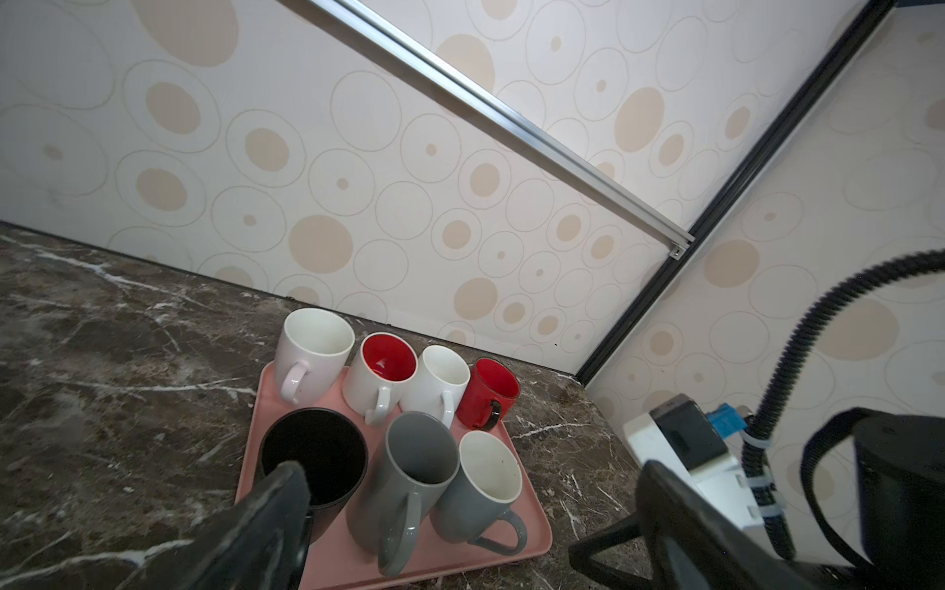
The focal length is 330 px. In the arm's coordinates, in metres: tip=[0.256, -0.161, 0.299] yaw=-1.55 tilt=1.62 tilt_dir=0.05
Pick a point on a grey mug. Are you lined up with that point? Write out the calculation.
Grey mug: pixel (415, 461)
Where the gripper would land, going straight down: below the image
Gap right in the image ≈ 0.062 m
Gap up in the image ≈ 0.205 m
Image right, in the arm's axes = (cos(yaw), sin(yaw)) = (cos(-1.55), sin(-1.55)) = (0.021, -1.000)
Image up, in the arm's axes = (-sin(yaw), cos(yaw)) = (1.000, 0.021)
Move = gap right × image right + gap up × image up = 0.062 × (0.021, -1.000) + 0.205 × (1.000, 0.021) = (0.206, -0.058) m
New position = tip + move = (0.256, -0.161) + (0.206, -0.058) = (0.462, -0.219) m
Length of the move = √(0.206² + (-0.058)²) = 0.214 m
Lined up (within 0.02 m)? 0.214 ≥ 0.02, so no
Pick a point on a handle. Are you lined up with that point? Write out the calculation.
Handle: pixel (401, 542)
Where the gripper would land, going straight down: below the image
Gap right in the image ≈ 0.054 m
Gap up in the image ≈ 0.110 m
Image right, in the arm's axes = (cos(yaw), sin(yaw)) = (cos(-1.55), sin(-1.55)) = (0.021, -1.000)
Image up, in the arm's axes = (-sin(yaw), cos(yaw)) = (1.000, 0.021)
Move = gap right × image right + gap up × image up = 0.054 × (0.021, -1.000) + 0.110 × (1.000, 0.021) = (0.111, -0.052) m
New position = tip + move = (0.256, -0.161) + (0.111, -0.052) = (0.367, -0.213) m
Length of the move = √(0.111² + (-0.052)²) = 0.123 m
Lined up (within 0.02 m)? 0.123 ≥ 0.02, so no
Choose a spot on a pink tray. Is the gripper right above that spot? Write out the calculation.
Pink tray: pixel (346, 568)
Where the gripper would land, going straight down: below the image
Gap right in the image ≈ 0.035 m
Gap up in the image ≈ 0.129 m
Image right, in the arm's axes = (cos(yaw), sin(yaw)) = (cos(-1.55), sin(-1.55)) = (0.021, -1.000)
Image up, in the arm's axes = (-sin(yaw), cos(yaw)) = (1.000, 0.021)
Move = gap right × image right + gap up × image up = 0.035 × (0.021, -1.000) + 0.129 × (1.000, 0.021) = (0.130, -0.032) m
New position = tip + move = (0.256, -0.161) + (0.130, -0.032) = (0.386, -0.193) m
Length of the move = √(0.130² + (-0.032)²) = 0.134 m
Lined up (within 0.02 m)? 0.134 ≥ 0.02, so no
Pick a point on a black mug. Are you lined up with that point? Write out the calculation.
Black mug: pixel (313, 437)
Where the gripper would land, going straight down: below the image
Gap right in the image ≈ -0.047 m
Gap up in the image ≈ 0.180 m
Image right, in the arm's axes = (cos(yaw), sin(yaw)) = (cos(-1.55), sin(-1.55)) = (0.021, -1.000)
Image up, in the arm's axes = (-sin(yaw), cos(yaw)) = (1.000, 0.021)
Move = gap right × image right + gap up × image up = -0.047 × (0.021, -1.000) + 0.180 × (1.000, 0.021) = (0.179, 0.051) m
New position = tip + move = (0.256, -0.161) + (0.179, 0.051) = (0.435, -0.110) m
Length of the move = √(0.179² + 0.051²) = 0.186 m
Lined up (within 0.02 m)? 0.186 ≥ 0.02, so no
